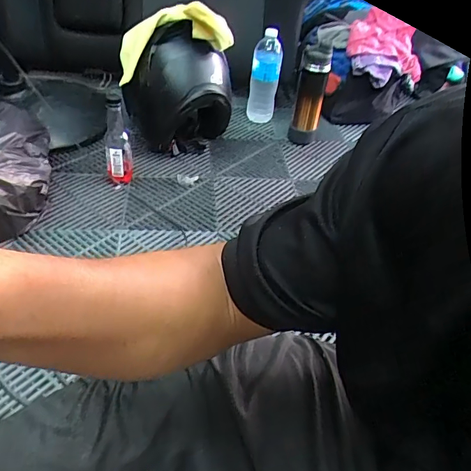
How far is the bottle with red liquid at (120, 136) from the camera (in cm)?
92.1
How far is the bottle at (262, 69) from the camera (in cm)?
121.5
